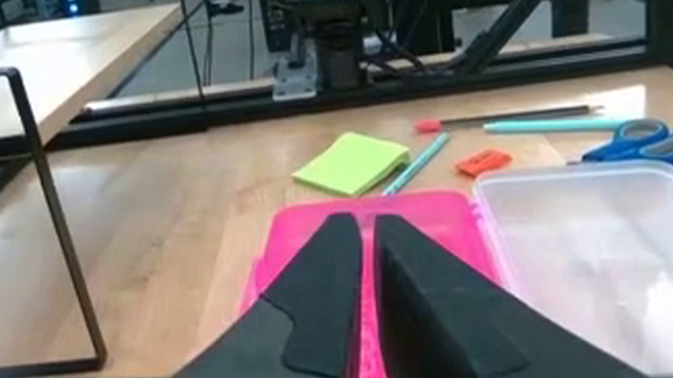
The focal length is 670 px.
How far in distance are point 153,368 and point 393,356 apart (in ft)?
1.062

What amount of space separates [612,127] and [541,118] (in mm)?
67

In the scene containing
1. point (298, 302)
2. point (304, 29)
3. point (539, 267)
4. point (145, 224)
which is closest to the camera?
point (298, 302)

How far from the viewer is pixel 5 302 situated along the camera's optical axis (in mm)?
471

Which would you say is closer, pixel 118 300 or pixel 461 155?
pixel 118 300

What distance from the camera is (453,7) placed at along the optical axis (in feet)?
3.585

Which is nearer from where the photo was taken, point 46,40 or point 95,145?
point 46,40

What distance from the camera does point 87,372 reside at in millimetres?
391

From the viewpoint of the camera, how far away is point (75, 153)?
2.436 feet

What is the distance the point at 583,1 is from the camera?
1042mm

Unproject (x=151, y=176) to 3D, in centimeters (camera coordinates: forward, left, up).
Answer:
(65.2, 18.3, 1.3)

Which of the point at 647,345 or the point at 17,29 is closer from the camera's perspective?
the point at 647,345

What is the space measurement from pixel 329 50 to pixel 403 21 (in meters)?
0.389

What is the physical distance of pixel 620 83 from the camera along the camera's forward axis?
71.5 cm

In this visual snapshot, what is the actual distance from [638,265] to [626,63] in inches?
16.04

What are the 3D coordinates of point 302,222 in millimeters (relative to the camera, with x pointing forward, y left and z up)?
(472, 25, -22)

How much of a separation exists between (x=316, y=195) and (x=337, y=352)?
19.62 inches

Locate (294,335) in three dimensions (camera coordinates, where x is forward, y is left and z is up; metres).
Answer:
(0.068, 0.004, -0.014)

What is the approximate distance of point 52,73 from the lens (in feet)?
1.486

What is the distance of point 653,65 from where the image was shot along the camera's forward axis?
2.453ft

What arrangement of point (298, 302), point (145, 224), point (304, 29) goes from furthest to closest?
point (304, 29)
point (145, 224)
point (298, 302)

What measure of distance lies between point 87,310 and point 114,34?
0.924 ft

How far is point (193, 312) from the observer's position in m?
0.431
